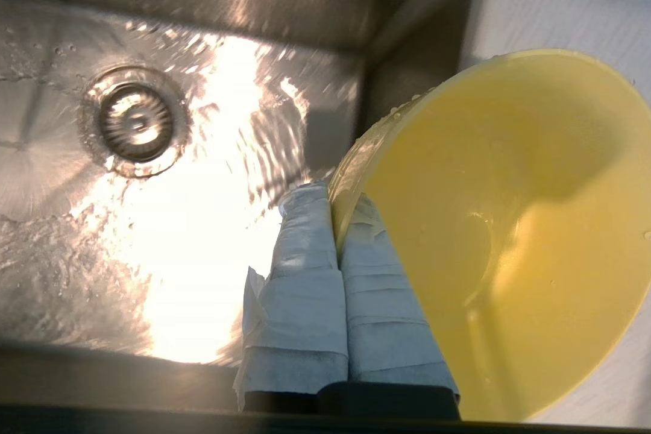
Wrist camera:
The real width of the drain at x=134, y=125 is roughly 12.0 cm.
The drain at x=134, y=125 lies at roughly 43.9 cm from the camera.
